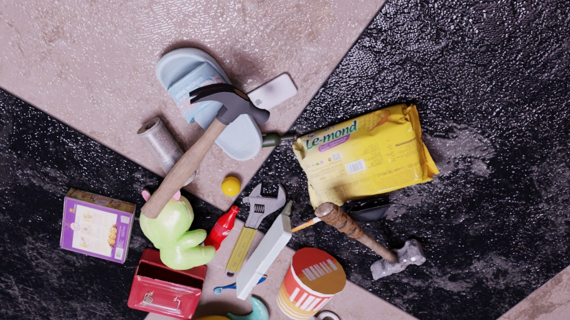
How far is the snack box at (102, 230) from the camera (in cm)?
125.3
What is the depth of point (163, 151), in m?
1.094
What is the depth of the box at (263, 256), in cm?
118.2
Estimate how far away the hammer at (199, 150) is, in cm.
104.1
